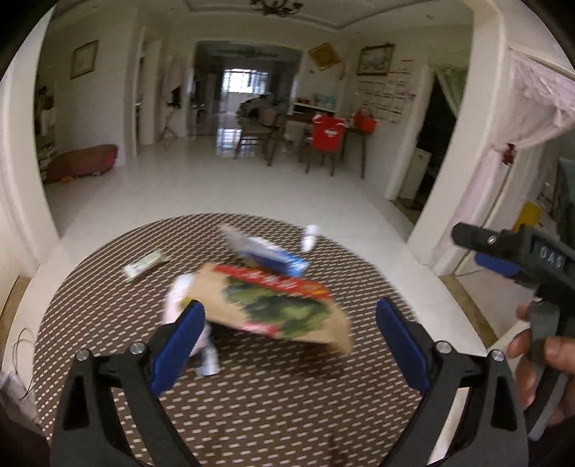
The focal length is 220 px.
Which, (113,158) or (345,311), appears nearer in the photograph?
(345,311)

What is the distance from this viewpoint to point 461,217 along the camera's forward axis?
134.1 centimetres

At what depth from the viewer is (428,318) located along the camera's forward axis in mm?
1229

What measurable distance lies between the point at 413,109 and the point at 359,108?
1.326 m

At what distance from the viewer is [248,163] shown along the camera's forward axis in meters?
2.860

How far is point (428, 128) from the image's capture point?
2230 mm

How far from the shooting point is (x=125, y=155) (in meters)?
2.348

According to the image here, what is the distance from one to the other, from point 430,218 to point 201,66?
5149 millimetres

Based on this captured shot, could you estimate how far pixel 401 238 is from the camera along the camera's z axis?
2001mm

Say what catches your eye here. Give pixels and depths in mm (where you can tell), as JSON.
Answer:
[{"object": "small green strip", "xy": [146, 264], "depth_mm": 292}, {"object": "brown paper bag", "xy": [284, 305], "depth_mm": 230}, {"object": "white wrapper", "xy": [180, 298]}]

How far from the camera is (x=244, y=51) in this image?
3.582 meters

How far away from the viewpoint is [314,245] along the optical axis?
0.415 metres

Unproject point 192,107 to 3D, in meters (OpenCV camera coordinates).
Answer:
(-2.069, -2.828, 3.808)

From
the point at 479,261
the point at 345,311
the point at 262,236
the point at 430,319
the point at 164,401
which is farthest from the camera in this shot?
the point at 430,319

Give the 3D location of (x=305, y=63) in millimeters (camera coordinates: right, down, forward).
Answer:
(319, -3572, 3465)

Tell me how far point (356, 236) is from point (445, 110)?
1.978 meters

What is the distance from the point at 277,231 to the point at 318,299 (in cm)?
20.5

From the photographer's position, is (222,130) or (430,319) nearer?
(430,319)
